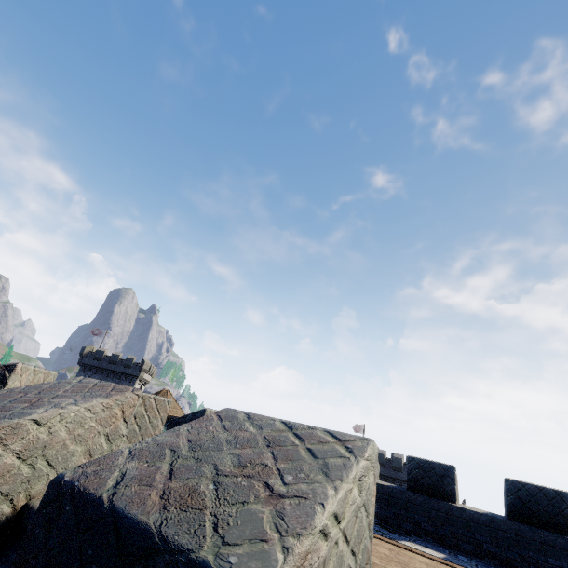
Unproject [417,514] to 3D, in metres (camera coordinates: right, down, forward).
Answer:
(3.92, 6.81, 8.65)

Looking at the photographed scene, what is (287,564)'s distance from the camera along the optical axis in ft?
3.26

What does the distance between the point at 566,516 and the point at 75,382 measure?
11466 mm

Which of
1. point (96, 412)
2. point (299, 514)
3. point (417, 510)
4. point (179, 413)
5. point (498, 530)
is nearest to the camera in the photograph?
point (299, 514)

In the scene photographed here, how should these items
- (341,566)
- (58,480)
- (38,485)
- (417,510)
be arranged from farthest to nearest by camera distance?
(417,510)
(38,485)
(58,480)
(341,566)

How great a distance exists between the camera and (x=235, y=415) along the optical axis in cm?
242

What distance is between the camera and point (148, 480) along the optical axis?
148 centimetres

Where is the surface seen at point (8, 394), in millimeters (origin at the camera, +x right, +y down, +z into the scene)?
(-2864, 1167, 3075)

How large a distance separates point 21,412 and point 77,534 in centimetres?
180

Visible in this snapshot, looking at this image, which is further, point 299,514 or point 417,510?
point 417,510

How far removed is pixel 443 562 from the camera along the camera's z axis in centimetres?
657

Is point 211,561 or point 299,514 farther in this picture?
point 299,514

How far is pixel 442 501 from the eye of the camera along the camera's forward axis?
8542 mm

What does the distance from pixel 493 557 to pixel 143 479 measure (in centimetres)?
1053

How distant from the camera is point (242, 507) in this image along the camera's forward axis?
127 centimetres

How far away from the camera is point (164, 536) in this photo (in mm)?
1105

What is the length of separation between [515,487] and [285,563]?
10.7m

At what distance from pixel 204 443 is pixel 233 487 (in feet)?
1.82

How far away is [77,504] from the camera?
1.35m

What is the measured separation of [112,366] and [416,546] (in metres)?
56.7

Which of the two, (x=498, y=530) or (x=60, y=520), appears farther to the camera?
(x=498, y=530)

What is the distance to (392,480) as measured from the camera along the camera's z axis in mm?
42736

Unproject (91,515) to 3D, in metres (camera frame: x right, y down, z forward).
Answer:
(-0.84, 1.01, 1.28)
